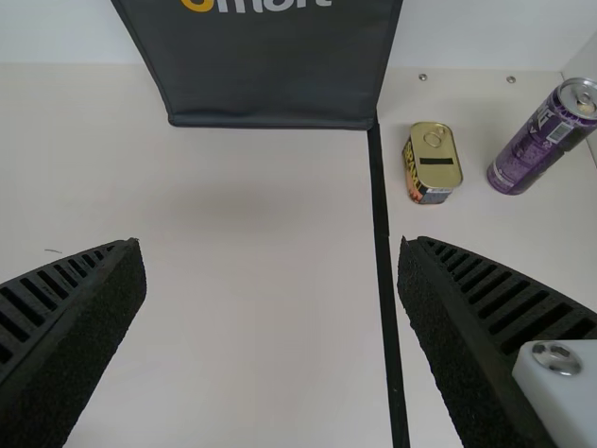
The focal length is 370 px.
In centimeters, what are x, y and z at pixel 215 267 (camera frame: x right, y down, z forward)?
(-10.0, 5.3, 45.0)

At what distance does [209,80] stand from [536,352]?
1.555ft

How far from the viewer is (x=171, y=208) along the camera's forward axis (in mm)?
483

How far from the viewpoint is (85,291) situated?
0.278 ft

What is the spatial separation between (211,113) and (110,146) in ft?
0.496

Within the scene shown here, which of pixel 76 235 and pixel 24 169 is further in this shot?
pixel 24 169

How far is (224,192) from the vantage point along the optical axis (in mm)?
494

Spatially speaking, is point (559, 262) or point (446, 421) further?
point (559, 262)

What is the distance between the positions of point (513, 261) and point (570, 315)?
442 mm

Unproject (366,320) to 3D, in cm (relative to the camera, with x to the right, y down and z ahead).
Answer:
(7.8, 11.1, 42.6)

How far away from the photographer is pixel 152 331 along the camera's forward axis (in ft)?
1.372

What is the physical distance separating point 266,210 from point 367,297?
0.167m

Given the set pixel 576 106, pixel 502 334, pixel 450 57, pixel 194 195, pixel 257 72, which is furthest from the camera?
pixel 450 57

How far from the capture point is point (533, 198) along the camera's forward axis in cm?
49.7

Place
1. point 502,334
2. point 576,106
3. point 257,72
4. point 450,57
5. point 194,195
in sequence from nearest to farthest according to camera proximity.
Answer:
point 502,334 → point 576,106 → point 257,72 → point 194,195 → point 450,57

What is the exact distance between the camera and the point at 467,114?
556mm

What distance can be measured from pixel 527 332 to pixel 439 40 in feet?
1.911

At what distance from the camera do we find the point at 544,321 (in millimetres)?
74

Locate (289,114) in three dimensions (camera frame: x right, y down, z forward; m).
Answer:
(-0.013, -0.153, 0.522)

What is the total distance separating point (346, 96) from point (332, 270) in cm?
22.9

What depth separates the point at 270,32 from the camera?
1.309ft

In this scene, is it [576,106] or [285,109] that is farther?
[285,109]

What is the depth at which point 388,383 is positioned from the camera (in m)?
0.399
